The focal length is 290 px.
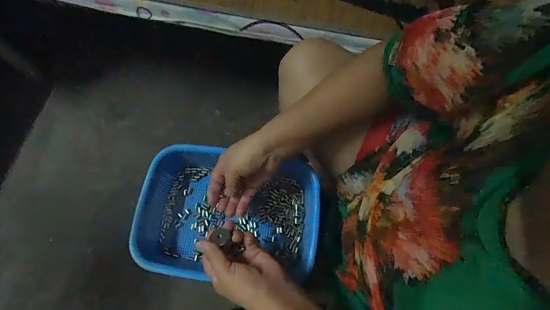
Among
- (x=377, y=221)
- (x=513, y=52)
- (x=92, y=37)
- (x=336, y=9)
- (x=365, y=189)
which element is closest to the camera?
(x=513, y=52)

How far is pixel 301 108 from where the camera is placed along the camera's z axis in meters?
0.43

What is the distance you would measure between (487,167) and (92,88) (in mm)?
925

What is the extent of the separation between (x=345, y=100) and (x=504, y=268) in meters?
0.29

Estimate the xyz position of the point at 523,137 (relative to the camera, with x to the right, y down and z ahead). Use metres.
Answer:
(0.187, -0.013, 0.215)

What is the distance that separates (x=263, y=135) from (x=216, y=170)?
4.04 inches

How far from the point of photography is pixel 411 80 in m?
0.35

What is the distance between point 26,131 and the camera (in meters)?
0.80

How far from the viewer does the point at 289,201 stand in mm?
527

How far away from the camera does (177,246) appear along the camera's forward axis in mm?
495

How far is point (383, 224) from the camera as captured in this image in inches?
15.94

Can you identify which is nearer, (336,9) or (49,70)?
(336,9)

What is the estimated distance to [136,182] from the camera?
0.88 meters

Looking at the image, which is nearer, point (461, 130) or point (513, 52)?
point (513, 52)

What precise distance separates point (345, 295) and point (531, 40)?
1.255 ft

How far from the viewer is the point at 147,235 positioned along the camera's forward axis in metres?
0.49

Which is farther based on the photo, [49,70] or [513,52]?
[49,70]

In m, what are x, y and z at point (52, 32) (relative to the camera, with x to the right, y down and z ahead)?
(-0.575, -0.315, 0.738)

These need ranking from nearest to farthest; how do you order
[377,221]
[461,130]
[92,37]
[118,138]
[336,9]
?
1. [461,130]
2. [377,221]
3. [336,9]
4. [92,37]
5. [118,138]

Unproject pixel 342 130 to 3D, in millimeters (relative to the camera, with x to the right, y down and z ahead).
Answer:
(111, -41, 470)

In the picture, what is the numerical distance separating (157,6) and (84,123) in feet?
1.52

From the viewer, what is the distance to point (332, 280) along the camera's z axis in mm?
459

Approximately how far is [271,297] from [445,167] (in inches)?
9.23
